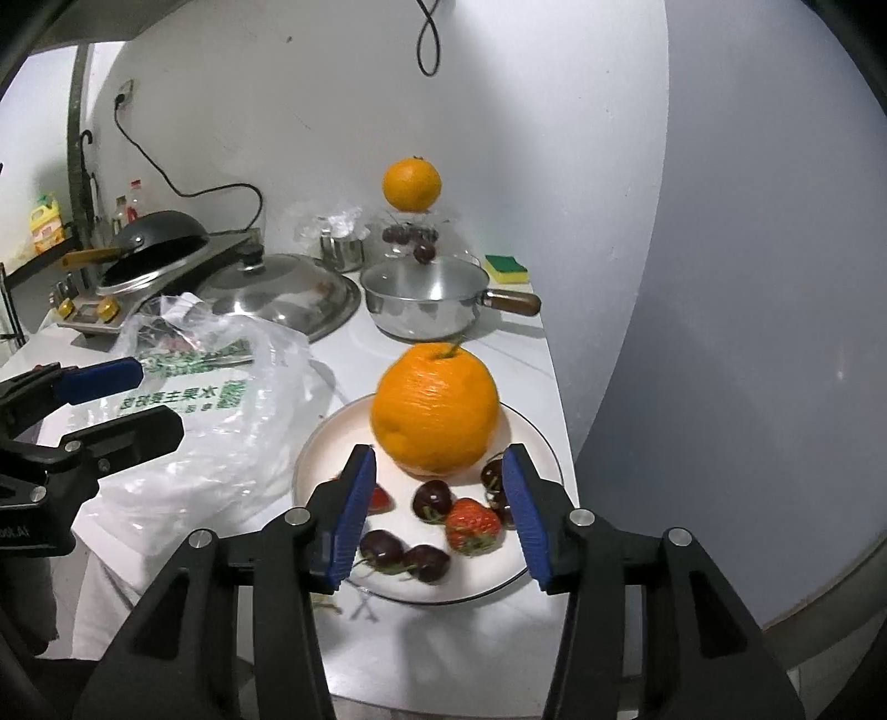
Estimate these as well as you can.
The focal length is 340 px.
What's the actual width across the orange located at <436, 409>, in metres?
0.084 metres
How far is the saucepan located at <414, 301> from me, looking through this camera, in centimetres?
37.8 centimetres
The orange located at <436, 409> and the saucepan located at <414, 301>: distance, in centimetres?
19.8 centimetres
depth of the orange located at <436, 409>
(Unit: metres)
0.208 metres
